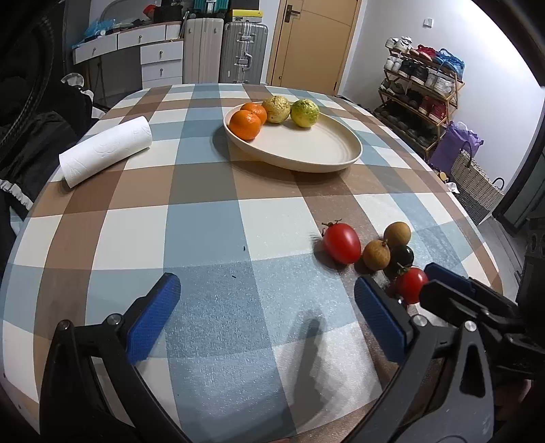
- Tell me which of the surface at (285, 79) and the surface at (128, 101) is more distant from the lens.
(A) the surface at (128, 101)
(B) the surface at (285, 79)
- B
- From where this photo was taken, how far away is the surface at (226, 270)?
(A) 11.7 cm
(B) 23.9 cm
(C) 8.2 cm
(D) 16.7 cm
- D
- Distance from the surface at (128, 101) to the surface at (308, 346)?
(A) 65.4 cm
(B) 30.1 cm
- A
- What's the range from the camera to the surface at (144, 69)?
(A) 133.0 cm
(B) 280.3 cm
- A
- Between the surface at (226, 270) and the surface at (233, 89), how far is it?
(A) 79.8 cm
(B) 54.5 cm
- B
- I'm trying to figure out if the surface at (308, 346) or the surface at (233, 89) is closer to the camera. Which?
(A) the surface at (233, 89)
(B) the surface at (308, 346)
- B
